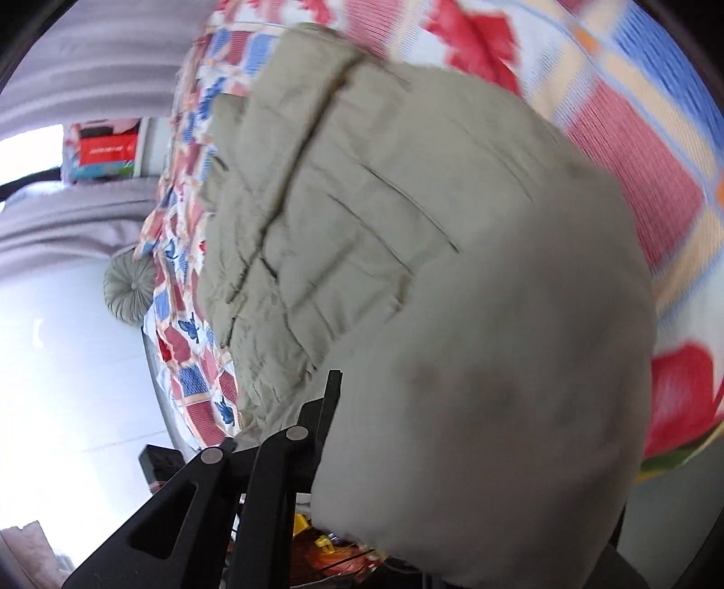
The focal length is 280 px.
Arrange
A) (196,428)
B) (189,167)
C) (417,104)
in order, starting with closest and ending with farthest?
(417,104) < (189,167) < (196,428)

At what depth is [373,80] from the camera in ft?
0.496

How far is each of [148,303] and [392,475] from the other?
1316 mm

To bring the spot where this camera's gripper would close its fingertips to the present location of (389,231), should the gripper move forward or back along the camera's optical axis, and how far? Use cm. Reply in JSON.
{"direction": "forward", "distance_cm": 4.3}

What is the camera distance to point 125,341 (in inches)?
37.13

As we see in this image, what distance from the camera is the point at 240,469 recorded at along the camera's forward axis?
0.074m

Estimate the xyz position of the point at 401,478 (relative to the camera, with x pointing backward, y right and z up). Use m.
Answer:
(-0.069, 0.013, -0.048)

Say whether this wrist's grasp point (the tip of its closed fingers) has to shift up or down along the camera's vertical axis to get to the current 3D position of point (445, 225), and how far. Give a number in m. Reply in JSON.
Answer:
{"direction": "up", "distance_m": 0.082}

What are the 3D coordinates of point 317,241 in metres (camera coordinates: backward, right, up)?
(-0.231, -0.032, 0.058)

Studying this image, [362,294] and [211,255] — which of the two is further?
[211,255]

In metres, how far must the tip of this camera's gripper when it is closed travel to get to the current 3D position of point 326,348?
0.110

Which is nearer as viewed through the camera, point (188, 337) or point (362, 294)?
point (362, 294)

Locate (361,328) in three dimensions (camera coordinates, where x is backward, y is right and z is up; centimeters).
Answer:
(-19.5, 0.5, -1.3)

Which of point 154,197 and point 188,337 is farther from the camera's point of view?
point 154,197

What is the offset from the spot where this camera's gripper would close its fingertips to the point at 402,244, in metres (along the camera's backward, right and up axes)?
(-0.036, 0.028, 0.076)

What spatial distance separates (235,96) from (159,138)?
3.210 ft

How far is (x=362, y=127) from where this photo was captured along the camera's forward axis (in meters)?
0.172

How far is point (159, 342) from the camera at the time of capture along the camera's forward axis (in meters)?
0.821

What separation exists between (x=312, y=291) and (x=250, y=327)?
174mm

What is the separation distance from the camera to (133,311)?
0.958 meters

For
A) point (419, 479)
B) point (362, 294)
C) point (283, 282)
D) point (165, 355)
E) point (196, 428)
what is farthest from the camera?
point (165, 355)

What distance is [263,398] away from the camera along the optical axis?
367 mm

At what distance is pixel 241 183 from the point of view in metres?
0.298

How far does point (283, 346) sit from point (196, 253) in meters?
0.495

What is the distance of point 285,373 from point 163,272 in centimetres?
80.4

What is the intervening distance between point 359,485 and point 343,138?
220mm

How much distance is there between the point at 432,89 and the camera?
0.125m
